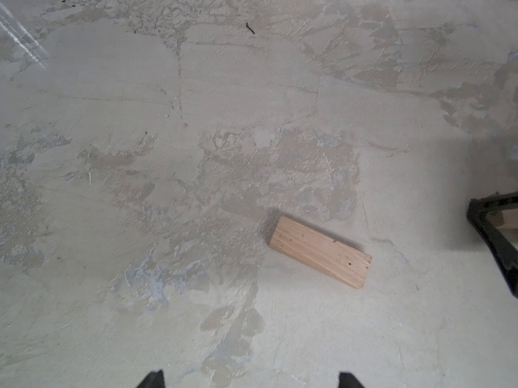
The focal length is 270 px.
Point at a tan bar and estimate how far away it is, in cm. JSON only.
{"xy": [320, 251], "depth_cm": 20.5}
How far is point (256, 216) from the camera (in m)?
0.229
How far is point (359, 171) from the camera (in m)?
0.235
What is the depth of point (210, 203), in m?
0.233
